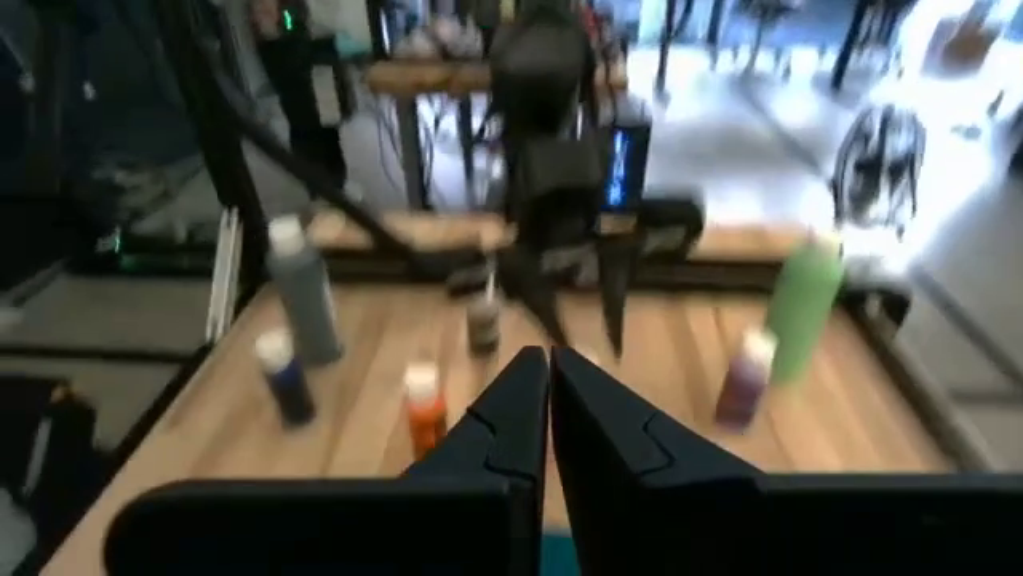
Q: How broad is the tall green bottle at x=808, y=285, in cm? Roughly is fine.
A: ~5 cm
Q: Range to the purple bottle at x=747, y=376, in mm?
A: ~435 mm
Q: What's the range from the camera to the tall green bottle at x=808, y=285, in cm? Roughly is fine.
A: ~46 cm
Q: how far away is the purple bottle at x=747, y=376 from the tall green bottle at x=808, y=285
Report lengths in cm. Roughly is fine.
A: ~11 cm
